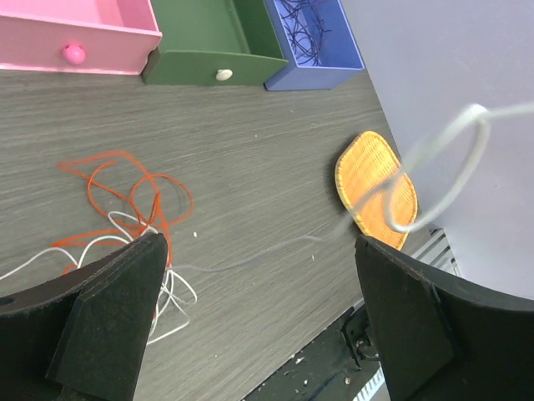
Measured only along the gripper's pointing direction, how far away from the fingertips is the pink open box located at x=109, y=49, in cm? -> 23.9 cm
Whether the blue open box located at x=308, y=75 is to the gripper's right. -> yep
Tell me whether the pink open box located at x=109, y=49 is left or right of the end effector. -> left
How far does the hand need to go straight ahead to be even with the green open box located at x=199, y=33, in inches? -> 15.0 in
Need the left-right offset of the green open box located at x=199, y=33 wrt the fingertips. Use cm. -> left by 8.7 cm
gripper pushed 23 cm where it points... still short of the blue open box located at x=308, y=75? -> yep
